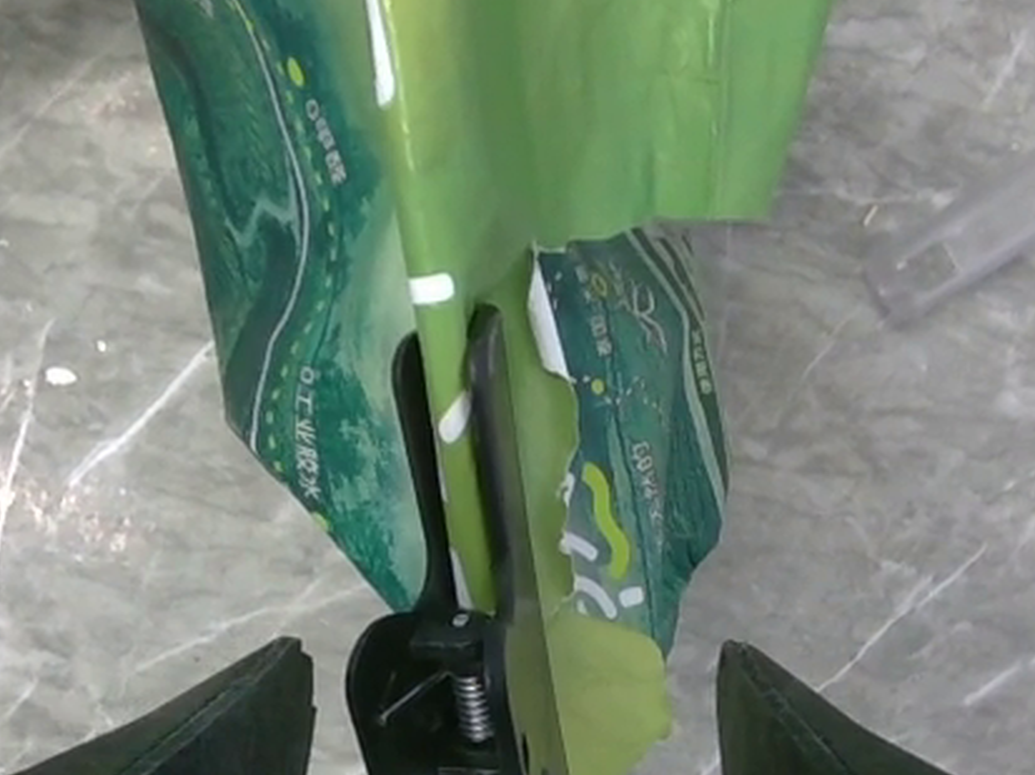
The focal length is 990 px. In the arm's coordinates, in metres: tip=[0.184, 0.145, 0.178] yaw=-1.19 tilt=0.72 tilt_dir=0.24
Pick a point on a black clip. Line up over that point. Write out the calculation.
Black clip: pixel (444, 673)
Going straight down, the gripper lands at: (510, 658)
Error right in the picture ≈ -0.010 m
Error up in the picture ≈ 0.002 m
Picture right, in the arm's axes = (cos(yaw), sin(yaw)) = (cos(-1.19), sin(-1.19)) = (0.372, -0.928)
Picture up, in the arm's axes = (-sin(yaw), cos(yaw)) = (0.928, 0.372)
Move = error right × picture right + error up × picture up = -0.010 × (0.372, -0.928) + 0.002 × (0.928, 0.372) = (-0.002, 0.010) m
New position = tip + move = (0.184, 0.145) + (-0.002, 0.010) = (0.182, 0.155) m
Distance to move = √((-0.002)² + 0.010²) = 0.010 m
Lined up before moving (within 0.02 m)? 0.010 < 0.02, so yes
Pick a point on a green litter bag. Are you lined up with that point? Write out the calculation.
Green litter bag: pixel (422, 129)
Going straight down, the gripper lands at: (510, 658)
Error right in the picture ≈ -0.012 m
Error up in the picture ≈ 0.070 m
Picture right, in the arm's axes = (cos(yaw), sin(yaw)) = (cos(-1.19), sin(-1.19)) = (0.372, -0.928)
Picture up, in the arm's axes = (-sin(yaw), cos(yaw)) = (0.928, 0.372)
Move = error right × picture right + error up × picture up = -0.012 × (0.372, -0.928) + 0.070 × (0.928, 0.372) = (0.060, 0.037) m
New position = tip + move = (0.184, 0.145) + (0.060, 0.037) = (0.244, 0.182) m
Distance to move = √(0.060² + 0.037²) = 0.070 m
Lined up (within 0.02 m)? 0.070 ≥ 0.02, so no
